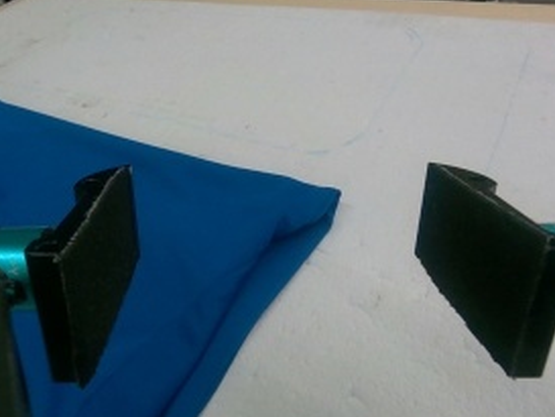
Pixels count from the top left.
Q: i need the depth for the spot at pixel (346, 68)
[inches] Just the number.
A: 13.3
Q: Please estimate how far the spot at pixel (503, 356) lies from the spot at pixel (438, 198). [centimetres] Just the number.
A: 3.4
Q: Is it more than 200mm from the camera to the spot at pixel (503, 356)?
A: no
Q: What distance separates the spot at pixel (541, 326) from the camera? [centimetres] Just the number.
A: 7.8
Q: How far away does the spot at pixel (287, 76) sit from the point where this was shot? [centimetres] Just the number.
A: 34.1
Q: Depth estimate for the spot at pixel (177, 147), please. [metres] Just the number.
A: 0.294
